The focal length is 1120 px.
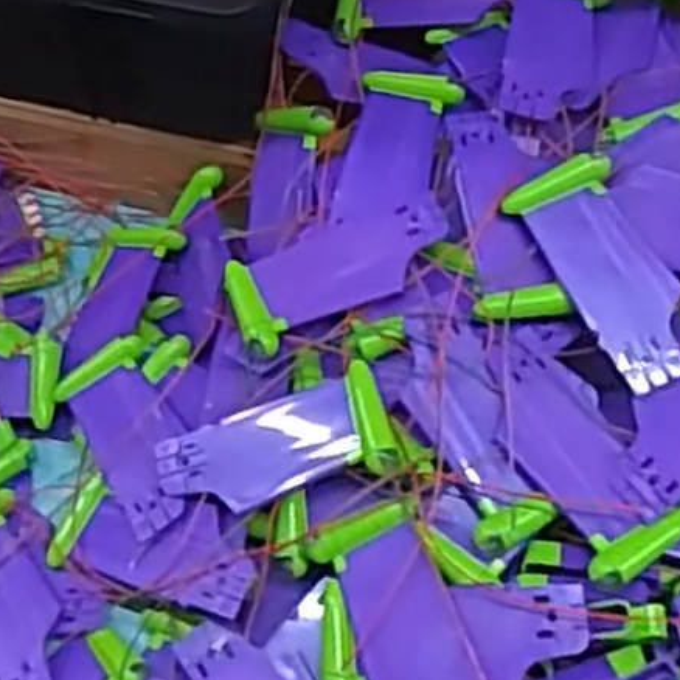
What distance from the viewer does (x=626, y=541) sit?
0.398 m

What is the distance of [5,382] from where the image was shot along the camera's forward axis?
0.471 m

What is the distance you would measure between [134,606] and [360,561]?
0.088 m

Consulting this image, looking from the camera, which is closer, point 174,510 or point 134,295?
point 174,510

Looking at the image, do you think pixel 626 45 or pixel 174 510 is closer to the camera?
pixel 174 510

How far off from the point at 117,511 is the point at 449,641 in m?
0.136

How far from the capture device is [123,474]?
0.441m

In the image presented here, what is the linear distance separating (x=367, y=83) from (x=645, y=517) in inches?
8.14

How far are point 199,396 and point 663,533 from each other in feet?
0.584

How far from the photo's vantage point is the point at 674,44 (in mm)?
475

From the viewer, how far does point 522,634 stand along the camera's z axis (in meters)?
0.392

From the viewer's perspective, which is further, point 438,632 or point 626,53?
point 626,53

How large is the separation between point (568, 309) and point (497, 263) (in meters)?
0.032

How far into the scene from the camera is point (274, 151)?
0.483 meters

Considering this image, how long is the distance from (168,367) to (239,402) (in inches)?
1.89

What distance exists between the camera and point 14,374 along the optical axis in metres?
0.474

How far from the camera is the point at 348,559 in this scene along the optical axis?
410mm

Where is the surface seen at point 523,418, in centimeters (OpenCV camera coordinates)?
(6.5, 2.7, 41.5)

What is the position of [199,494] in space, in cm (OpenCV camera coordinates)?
(-5.4, 5.7, 42.6)

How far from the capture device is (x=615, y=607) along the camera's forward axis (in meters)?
0.394

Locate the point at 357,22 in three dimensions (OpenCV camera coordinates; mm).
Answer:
(8, -142, 491)
